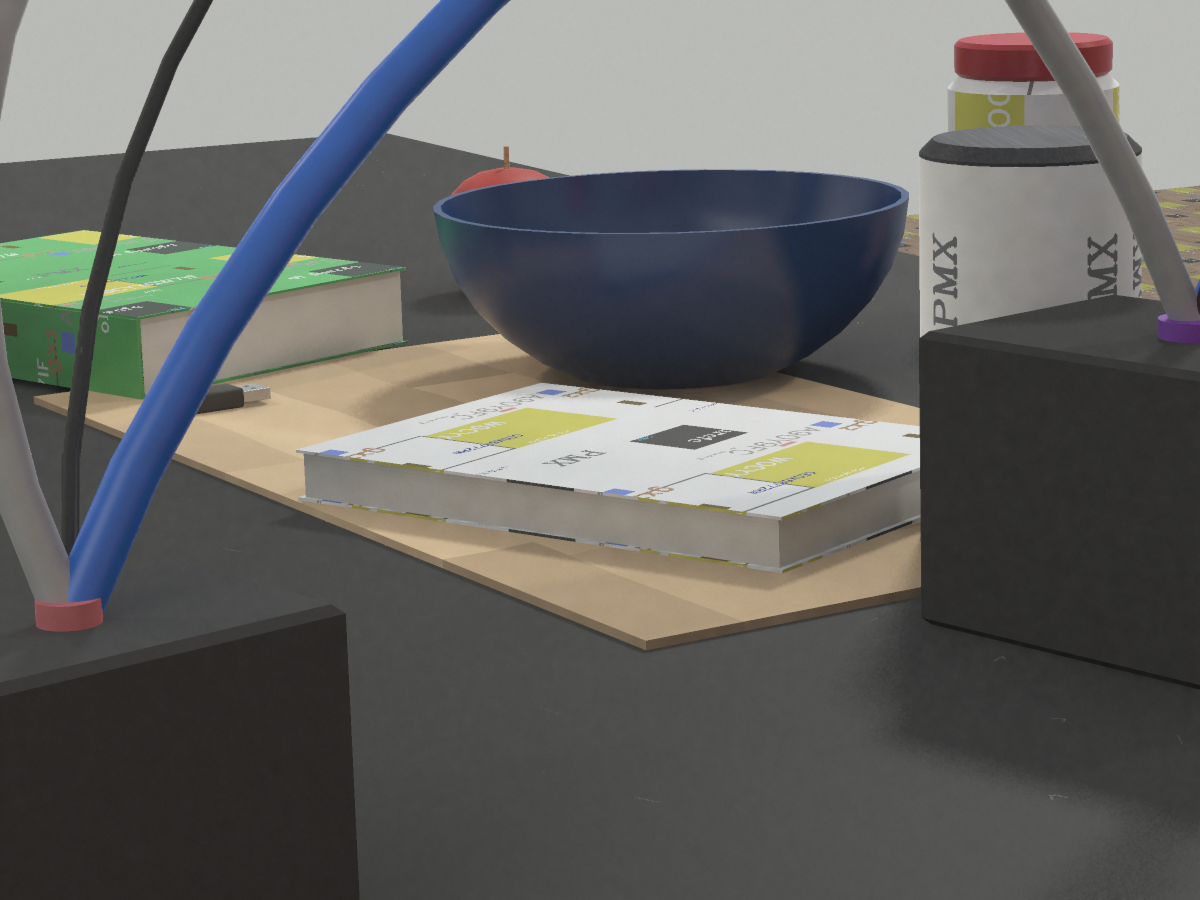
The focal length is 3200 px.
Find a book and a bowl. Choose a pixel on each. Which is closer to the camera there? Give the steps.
Book: pixel (635, 474), depth ≈ 99.9 cm
Bowl: pixel (673, 279), depth ≈ 116.4 cm
Depths: 99.9 < 116.4
Closer: book
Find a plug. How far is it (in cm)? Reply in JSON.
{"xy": [232, 396], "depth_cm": 120.8}
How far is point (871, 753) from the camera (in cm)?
77.7
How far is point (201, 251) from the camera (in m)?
1.394
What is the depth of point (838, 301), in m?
1.200
